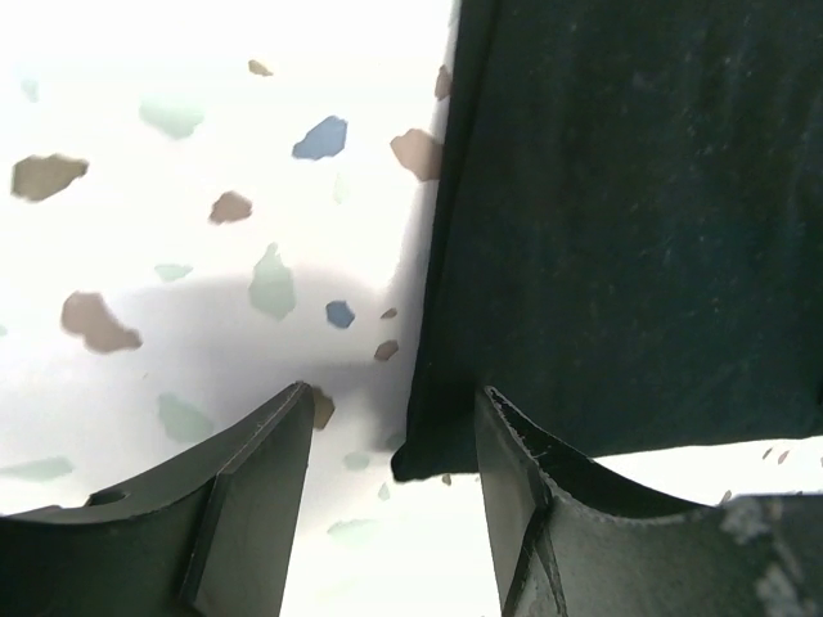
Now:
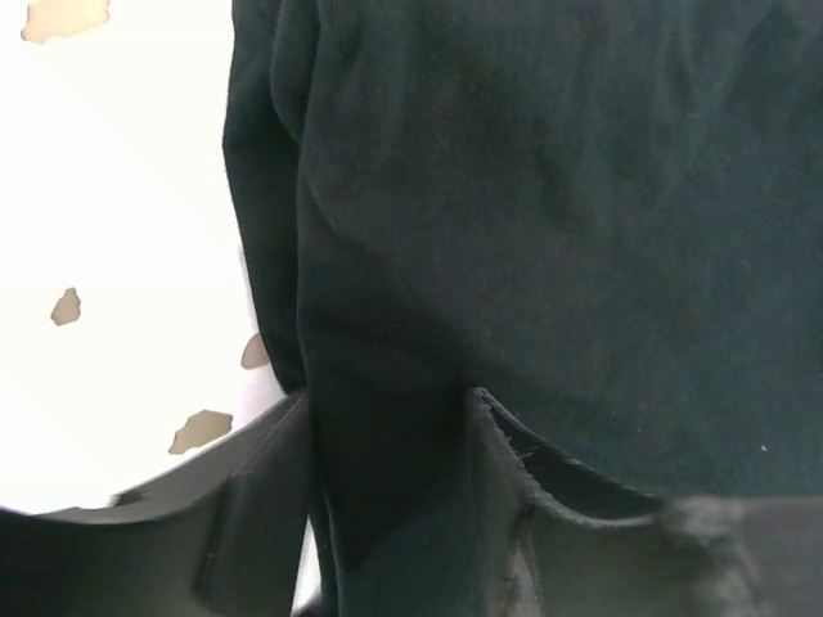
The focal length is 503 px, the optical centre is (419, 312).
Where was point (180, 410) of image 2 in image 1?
out of view
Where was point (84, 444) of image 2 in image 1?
out of view
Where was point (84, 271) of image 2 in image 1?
out of view
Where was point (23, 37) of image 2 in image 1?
out of view
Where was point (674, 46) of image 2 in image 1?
out of view
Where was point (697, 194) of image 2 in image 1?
out of view
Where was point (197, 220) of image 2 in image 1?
out of view
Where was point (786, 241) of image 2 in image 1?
out of view
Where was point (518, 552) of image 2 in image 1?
on the gripper
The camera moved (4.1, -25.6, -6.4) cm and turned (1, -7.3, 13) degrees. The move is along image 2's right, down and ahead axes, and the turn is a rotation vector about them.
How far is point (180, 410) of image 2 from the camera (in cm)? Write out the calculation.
Same point in image 1: out of view, so can't triangulate
Depth by eye ~ 14.0 cm
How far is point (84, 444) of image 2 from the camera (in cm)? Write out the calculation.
Same point in image 1: out of view, so can't triangulate
Depth by eye ~ 13.2 cm
